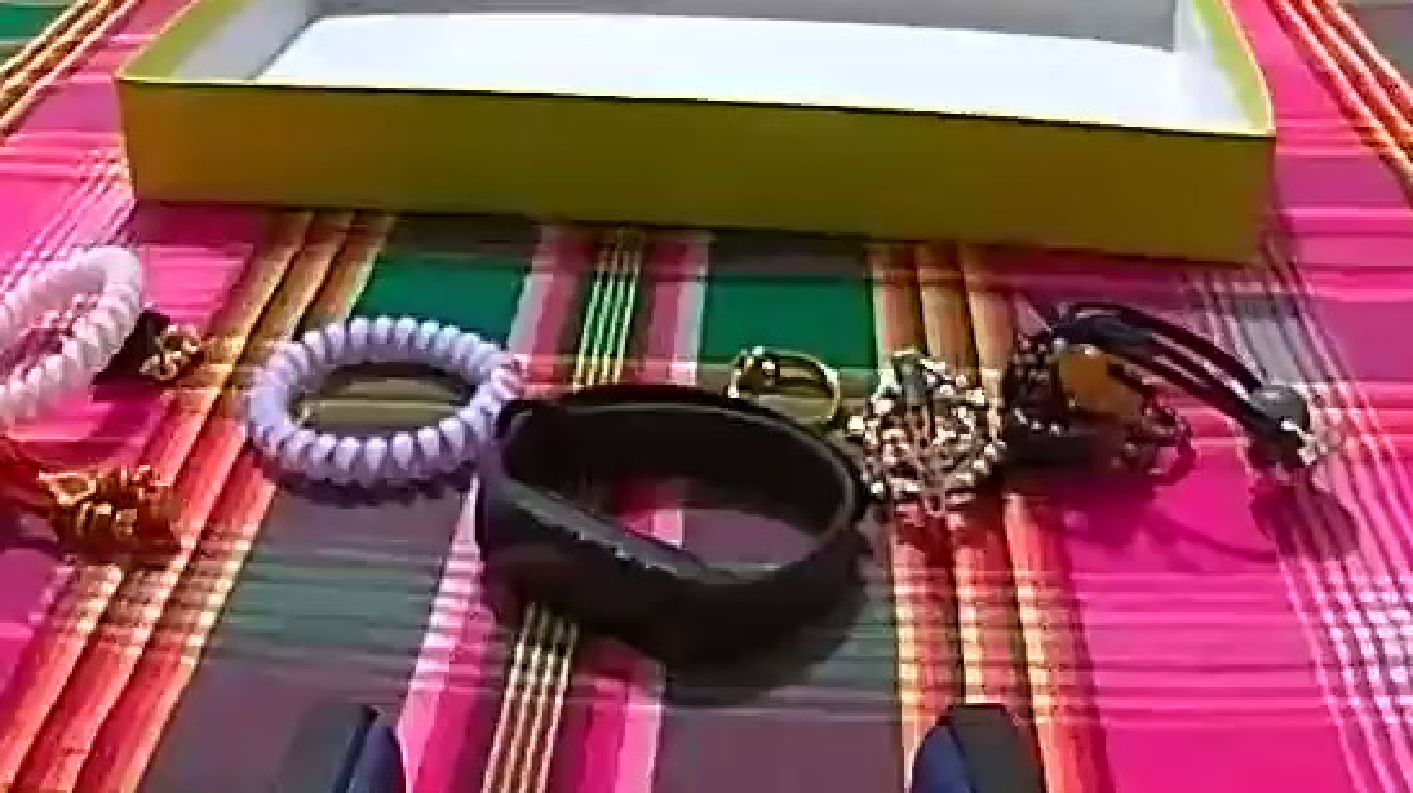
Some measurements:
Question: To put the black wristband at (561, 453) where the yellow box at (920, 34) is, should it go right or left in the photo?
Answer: Right

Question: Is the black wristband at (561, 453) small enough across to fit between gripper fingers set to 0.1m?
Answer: Yes

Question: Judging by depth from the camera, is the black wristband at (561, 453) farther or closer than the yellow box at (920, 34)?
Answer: Closer

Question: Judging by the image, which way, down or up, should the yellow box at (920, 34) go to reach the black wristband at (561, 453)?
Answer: Down

